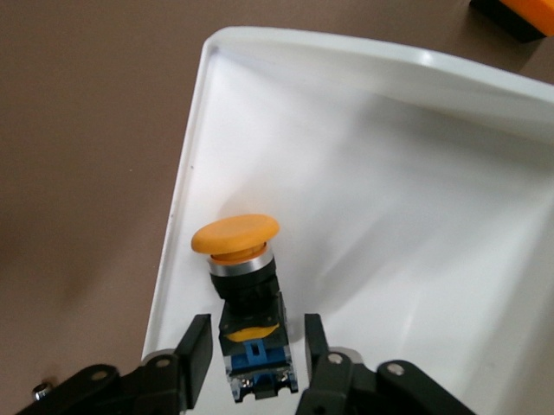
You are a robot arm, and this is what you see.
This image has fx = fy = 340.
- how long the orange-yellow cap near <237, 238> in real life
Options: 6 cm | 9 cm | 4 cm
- 4 cm
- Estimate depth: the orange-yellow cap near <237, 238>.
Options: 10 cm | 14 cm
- 14 cm
